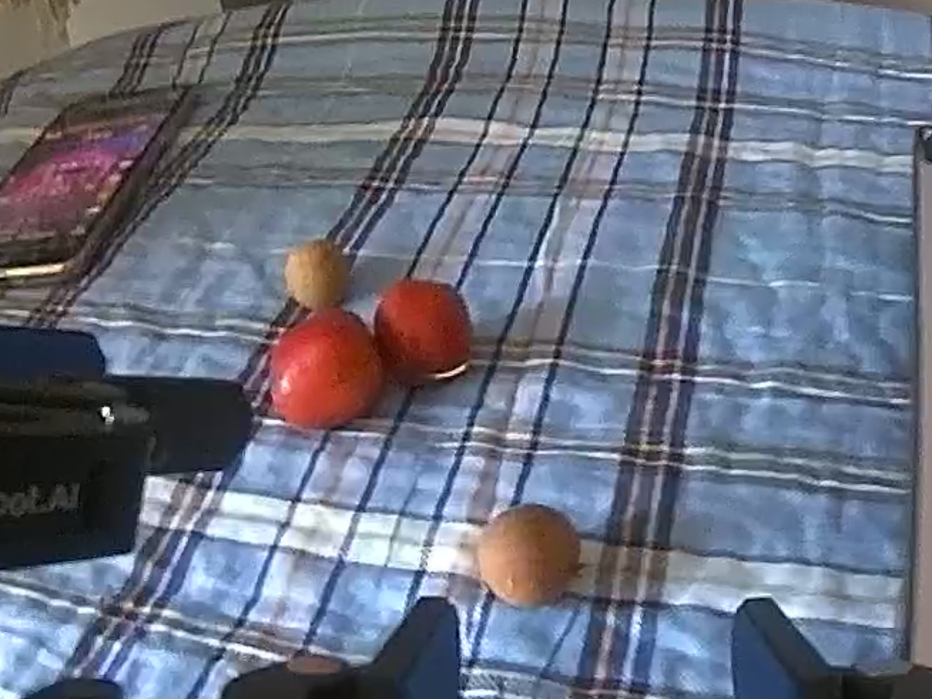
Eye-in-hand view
[request] Suppose a coordinate system puts the brown-yellow fruit at x=525, y=553 at a higher x than the red fruit at x=328, y=379. Toward which image side, left or right, does x increase?
[reply] Right
[request] If the brown-yellow fruit at x=525, y=553 were exchanged with the red fruit at x=328, y=379, would the brown-yellow fruit at x=525, y=553 have to travel rightward in the camera's view?
[reply] No
[request] Cropping away the lower part of the picture bit by bit, which of the red fruit at x=328, y=379 or the brown-yellow fruit at x=525, y=553 is the last to remain?
[reply] The red fruit
